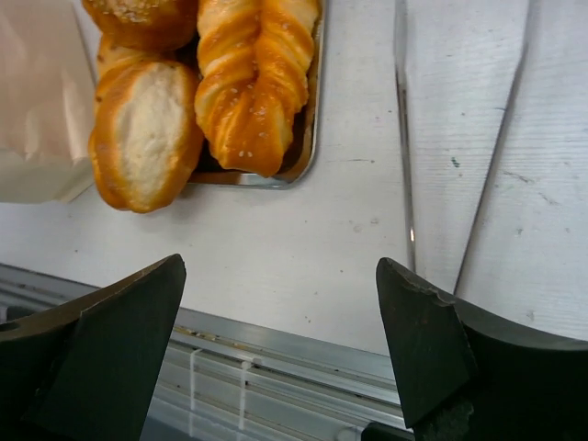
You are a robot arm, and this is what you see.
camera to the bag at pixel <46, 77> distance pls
~40.3 cm
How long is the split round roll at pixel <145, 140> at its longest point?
~14.1 cm
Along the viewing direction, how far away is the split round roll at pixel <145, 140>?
~30.4 cm
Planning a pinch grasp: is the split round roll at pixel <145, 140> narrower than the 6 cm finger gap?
nope
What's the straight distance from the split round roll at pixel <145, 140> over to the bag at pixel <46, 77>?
~20.7 cm
